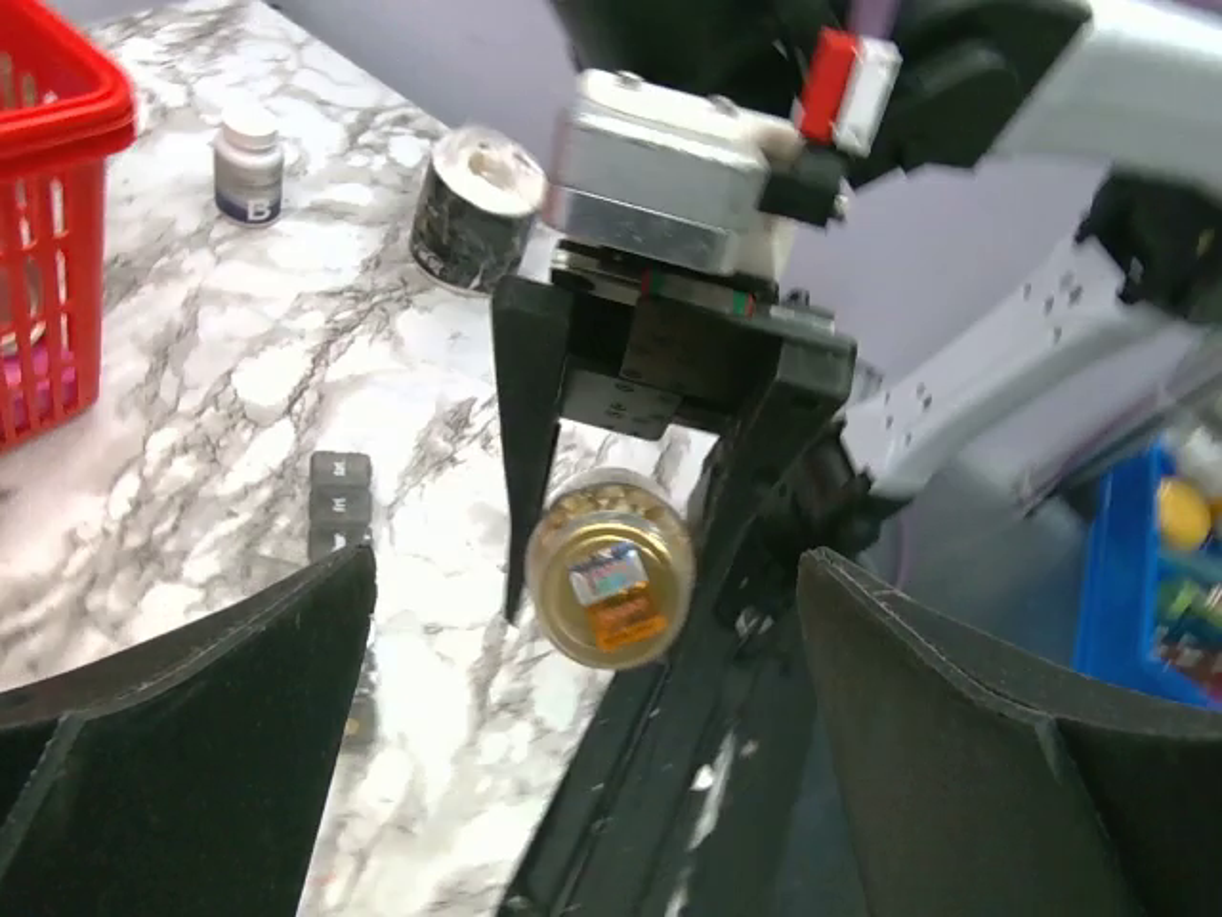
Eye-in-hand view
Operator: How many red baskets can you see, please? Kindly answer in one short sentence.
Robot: There is one red basket.
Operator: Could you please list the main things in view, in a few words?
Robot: Red basket, white bottle, roll, pill organiser, clear container, robot grippers, blue bin
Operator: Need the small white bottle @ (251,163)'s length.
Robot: 9.1 cm
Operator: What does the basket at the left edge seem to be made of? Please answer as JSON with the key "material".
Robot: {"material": "plastic"}
